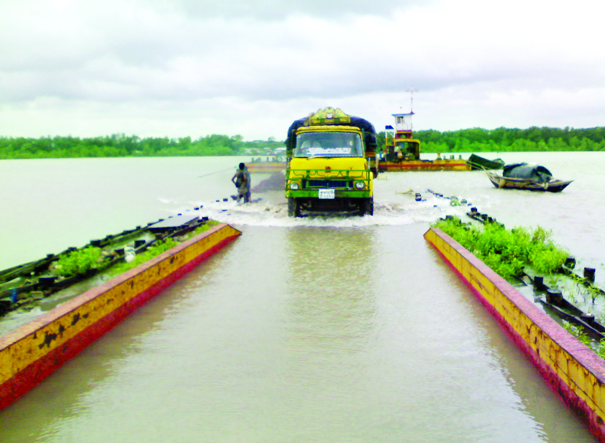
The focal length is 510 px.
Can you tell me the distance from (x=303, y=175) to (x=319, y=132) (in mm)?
1760

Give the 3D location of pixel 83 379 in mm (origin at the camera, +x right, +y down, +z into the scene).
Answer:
(-1787, 1293, 4148)

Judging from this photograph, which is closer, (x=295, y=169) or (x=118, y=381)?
(x=118, y=381)

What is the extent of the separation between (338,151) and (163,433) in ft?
40.7

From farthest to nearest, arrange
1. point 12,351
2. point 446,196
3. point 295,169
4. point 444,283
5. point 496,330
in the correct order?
point 446,196
point 295,169
point 444,283
point 496,330
point 12,351

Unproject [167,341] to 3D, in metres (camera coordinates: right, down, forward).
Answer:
(-1.32, 1.18, 4.98)

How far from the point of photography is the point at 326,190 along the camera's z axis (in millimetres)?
14148

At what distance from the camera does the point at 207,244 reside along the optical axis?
380 inches

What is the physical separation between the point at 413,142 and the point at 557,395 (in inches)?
2337

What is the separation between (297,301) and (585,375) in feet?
11.7

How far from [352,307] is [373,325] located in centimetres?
69

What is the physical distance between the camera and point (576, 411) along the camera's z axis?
3.50 m

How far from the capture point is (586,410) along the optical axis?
337cm

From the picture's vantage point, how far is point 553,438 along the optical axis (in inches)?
128

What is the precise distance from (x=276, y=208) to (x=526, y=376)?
15666 millimetres

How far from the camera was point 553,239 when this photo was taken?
43.9 ft

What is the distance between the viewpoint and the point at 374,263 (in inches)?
345

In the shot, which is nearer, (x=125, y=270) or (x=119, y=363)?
(x=119, y=363)

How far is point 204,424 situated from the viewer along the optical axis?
3.38 metres

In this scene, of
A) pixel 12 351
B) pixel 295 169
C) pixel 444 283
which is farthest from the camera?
pixel 295 169

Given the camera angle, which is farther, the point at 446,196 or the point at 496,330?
the point at 446,196

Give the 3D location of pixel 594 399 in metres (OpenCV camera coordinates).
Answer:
(1.87, 1.14, 3.25)

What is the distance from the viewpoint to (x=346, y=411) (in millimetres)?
3545
